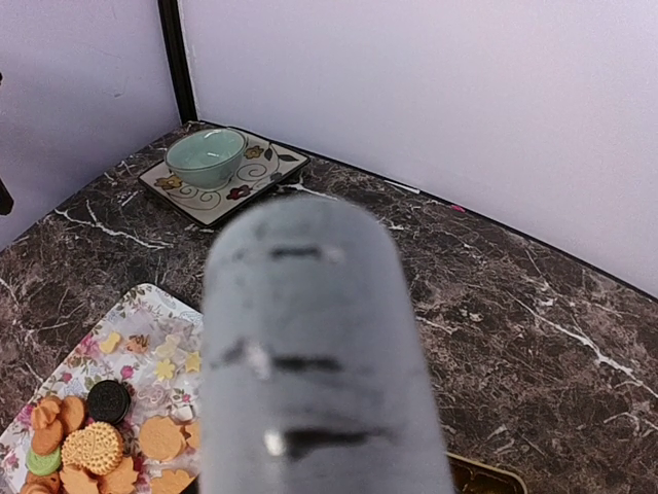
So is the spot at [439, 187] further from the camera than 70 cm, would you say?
No
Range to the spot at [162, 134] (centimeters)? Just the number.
71.2
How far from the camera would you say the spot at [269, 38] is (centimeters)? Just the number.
51.3
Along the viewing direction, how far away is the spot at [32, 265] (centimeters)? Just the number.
40.8
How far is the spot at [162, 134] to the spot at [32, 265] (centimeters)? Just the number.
42.1
